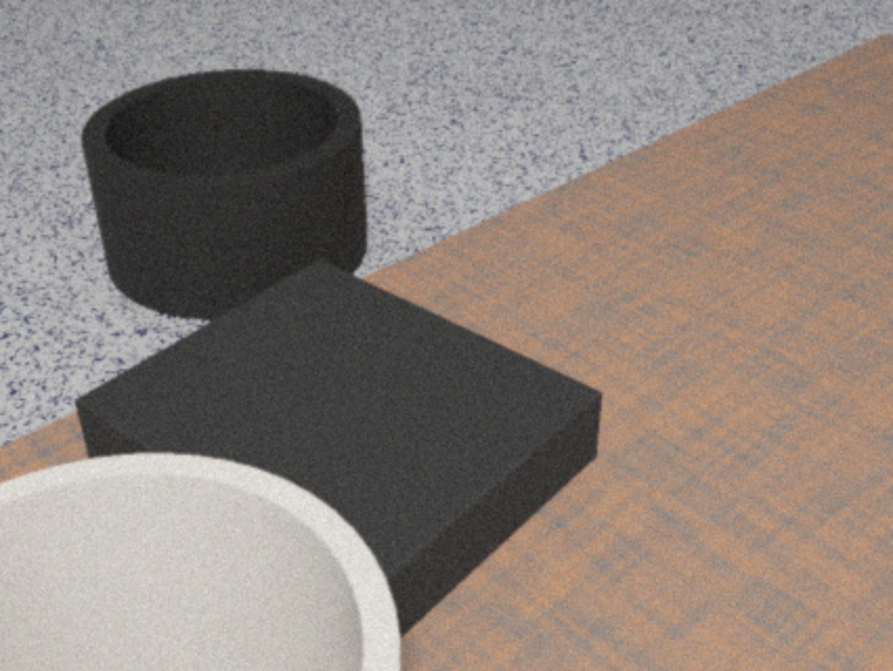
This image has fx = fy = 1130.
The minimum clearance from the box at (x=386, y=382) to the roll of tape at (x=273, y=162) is 13 mm.
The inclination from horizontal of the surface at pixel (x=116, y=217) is 90°.
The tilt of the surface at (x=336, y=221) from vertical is 0°.
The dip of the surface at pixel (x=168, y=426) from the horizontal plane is 0°.
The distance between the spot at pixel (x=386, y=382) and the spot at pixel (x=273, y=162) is 155 mm.
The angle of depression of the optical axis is 36°.
